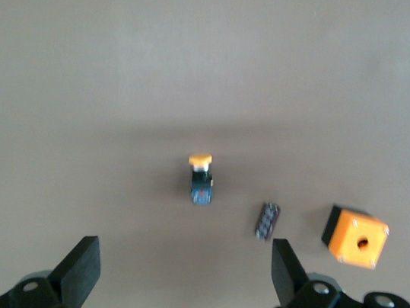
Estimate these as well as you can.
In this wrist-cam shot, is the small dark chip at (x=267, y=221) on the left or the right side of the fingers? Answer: Right, I think.
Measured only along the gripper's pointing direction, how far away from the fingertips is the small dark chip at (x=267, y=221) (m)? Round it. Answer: Around 0.34 m forward.
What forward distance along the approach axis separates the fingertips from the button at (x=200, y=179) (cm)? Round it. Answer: Roughly 33 cm ahead of the tips.
